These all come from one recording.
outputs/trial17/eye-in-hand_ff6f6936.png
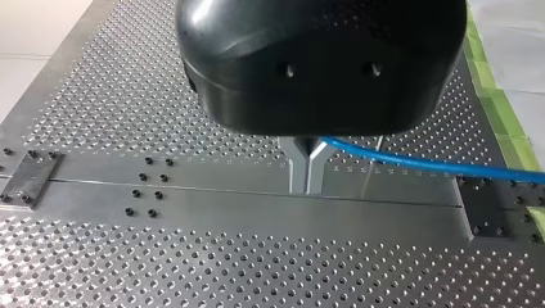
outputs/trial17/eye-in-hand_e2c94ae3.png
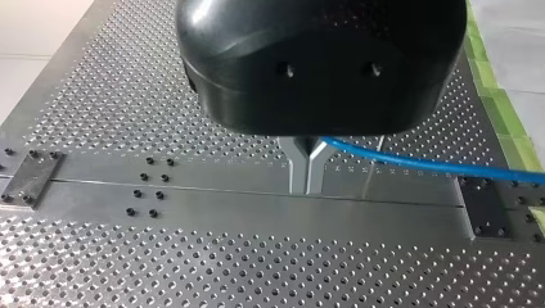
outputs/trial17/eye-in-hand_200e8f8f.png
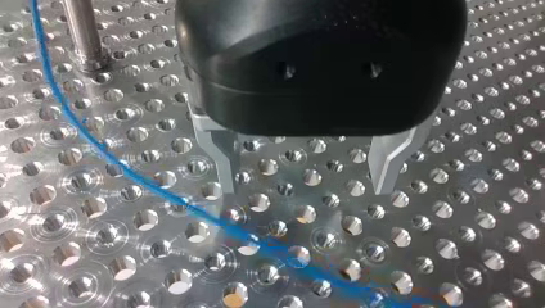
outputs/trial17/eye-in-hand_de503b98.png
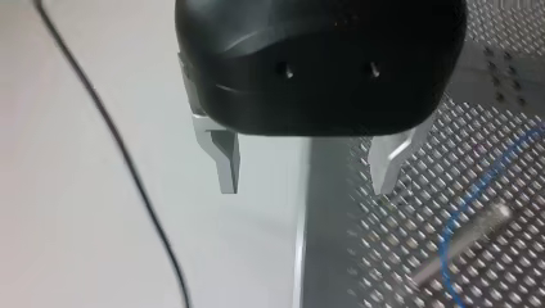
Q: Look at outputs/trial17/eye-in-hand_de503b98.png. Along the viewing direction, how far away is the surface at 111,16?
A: approx. 547 mm
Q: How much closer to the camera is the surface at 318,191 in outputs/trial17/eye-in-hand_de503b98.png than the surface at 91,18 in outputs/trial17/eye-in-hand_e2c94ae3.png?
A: 411 mm
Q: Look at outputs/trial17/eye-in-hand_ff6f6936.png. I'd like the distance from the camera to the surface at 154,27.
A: approx. 816 mm
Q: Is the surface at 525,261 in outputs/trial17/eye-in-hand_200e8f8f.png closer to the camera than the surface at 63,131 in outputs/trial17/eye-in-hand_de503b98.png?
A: yes
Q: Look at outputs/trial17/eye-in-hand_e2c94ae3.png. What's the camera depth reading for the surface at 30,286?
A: approx. 451 mm
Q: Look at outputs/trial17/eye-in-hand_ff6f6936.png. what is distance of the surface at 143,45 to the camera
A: approx. 773 mm
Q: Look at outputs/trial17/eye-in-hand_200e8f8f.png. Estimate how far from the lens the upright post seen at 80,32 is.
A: approx. 182 mm
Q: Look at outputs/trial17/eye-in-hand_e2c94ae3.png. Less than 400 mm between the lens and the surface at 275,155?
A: no
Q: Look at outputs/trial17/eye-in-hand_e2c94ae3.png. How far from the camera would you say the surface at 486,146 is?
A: approx. 608 mm
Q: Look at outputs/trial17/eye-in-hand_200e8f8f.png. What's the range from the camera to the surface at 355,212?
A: approx. 168 mm
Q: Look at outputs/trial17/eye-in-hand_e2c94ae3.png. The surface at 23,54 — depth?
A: approx. 810 mm
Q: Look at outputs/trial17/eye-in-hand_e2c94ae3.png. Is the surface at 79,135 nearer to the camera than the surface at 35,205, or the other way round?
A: the surface at 35,205
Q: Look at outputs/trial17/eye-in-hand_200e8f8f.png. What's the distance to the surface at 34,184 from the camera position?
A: approx. 153 mm
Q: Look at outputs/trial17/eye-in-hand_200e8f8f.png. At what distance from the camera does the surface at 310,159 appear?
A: approx. 183 mm
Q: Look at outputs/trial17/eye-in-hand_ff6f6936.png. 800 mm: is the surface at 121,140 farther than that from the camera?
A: no
